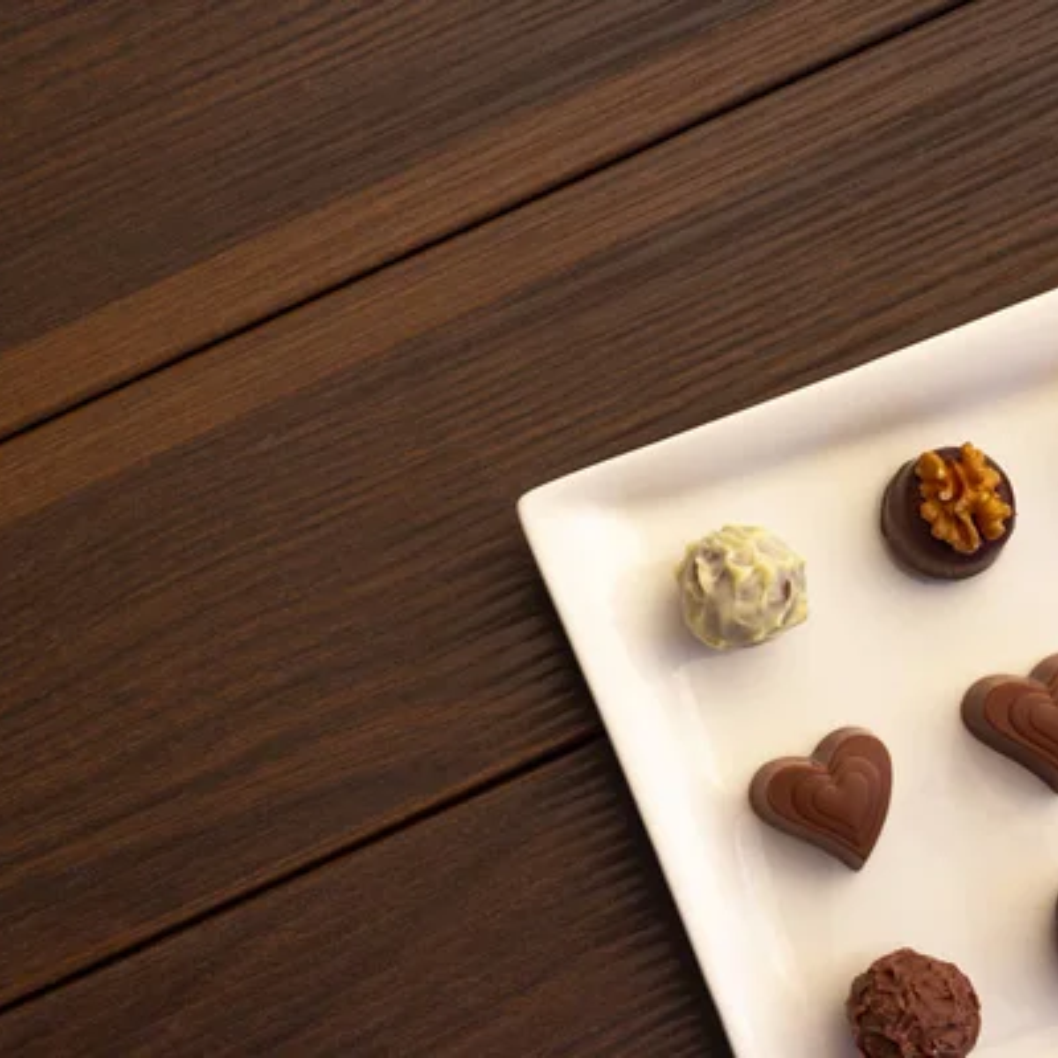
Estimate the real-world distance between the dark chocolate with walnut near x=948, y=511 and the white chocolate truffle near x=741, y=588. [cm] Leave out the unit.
4.7
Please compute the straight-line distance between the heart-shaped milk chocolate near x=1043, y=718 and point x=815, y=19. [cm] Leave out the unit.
16.4
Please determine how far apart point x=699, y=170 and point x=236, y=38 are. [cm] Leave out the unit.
11.1
